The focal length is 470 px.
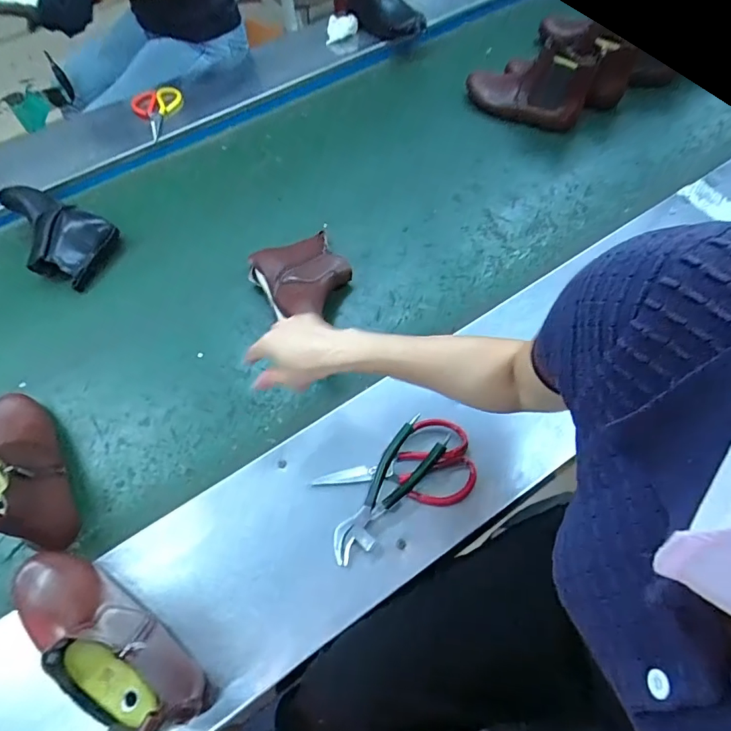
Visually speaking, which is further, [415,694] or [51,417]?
[51,417]

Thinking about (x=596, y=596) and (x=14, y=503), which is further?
(x=14, y=503)

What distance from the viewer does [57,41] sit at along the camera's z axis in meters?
1.085

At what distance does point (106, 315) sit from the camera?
2.643ft

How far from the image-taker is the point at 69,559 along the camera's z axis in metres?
0.530

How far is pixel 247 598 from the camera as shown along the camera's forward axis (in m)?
0.534

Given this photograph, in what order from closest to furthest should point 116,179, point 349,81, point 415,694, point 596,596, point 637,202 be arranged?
point 596,596 < point 415,694 < point 637,202 < point 116,179 < point 349,81

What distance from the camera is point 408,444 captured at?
60.6cm

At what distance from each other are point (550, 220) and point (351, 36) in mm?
748

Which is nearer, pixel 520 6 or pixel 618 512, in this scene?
pixel 618 512

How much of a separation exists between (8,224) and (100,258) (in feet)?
0.670

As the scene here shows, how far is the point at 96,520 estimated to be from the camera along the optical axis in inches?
24.31

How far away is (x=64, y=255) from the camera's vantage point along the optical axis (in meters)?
0.816

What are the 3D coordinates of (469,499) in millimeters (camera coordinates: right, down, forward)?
(127, 164, 573)

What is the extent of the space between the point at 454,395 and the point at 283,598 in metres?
0.300

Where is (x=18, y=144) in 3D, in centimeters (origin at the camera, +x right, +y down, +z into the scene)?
(-91.4, -58.4, 123.6)

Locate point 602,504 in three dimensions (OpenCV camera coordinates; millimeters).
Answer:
(136, 79, 268)

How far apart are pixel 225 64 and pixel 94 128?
40.2 cm

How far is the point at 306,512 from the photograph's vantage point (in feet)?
1.890

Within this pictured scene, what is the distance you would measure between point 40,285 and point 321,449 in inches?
23.68

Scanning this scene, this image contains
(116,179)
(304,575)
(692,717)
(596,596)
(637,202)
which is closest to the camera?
(692,717)

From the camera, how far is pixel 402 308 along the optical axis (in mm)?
755

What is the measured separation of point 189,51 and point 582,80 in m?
0.902
